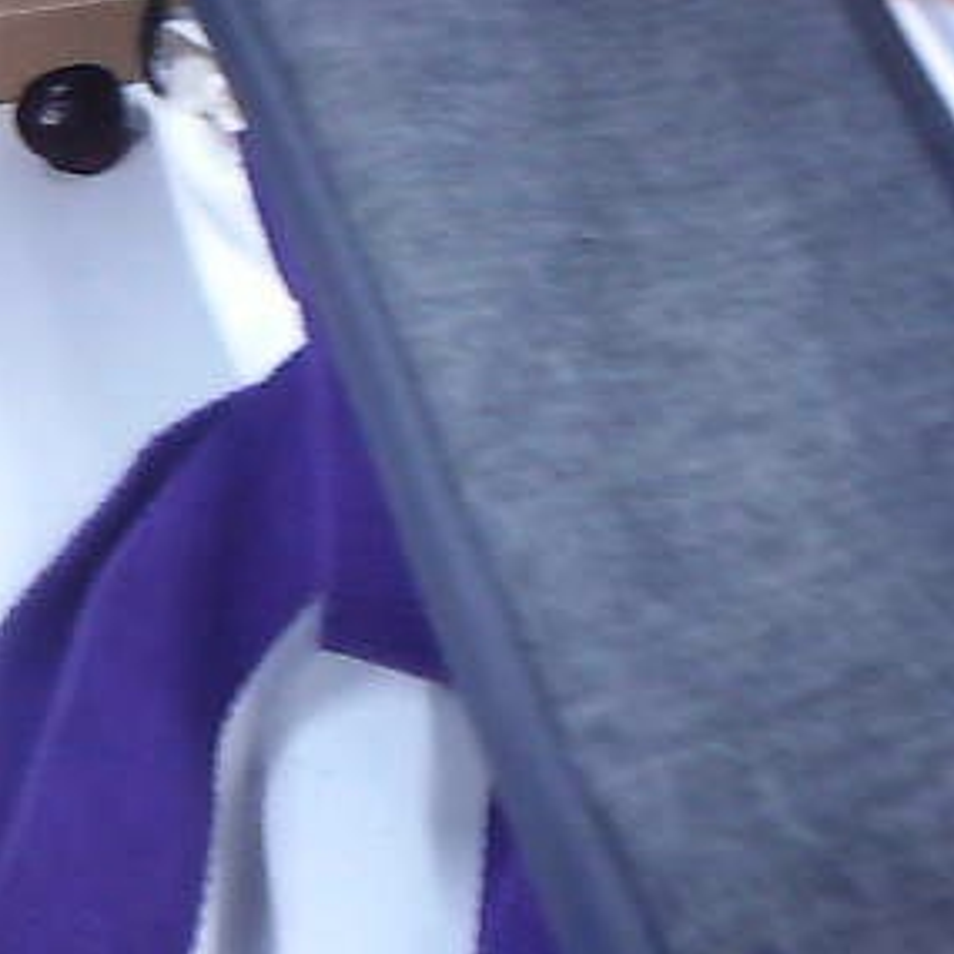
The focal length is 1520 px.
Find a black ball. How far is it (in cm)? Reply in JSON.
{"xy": [71, 122], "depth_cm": 41.1}
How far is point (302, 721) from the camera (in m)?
0.266
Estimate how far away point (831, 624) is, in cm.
16.8
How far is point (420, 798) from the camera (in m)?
0.252
